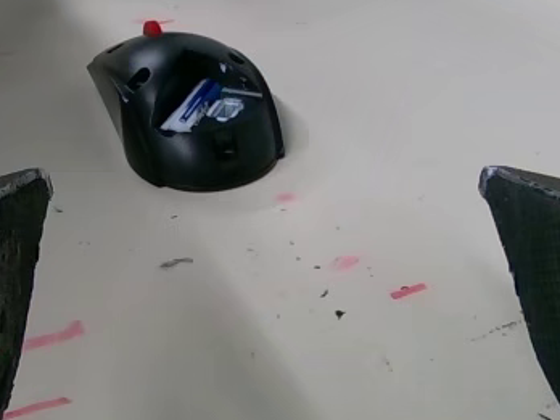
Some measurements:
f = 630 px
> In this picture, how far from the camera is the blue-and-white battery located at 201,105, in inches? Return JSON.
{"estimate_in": 8.7}
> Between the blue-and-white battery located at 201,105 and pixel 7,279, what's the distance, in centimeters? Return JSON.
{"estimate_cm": 14.7}
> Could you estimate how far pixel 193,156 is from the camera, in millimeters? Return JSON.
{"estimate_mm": 211}
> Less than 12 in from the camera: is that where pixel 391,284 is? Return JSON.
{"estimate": true}
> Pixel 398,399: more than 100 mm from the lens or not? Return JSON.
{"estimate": true}
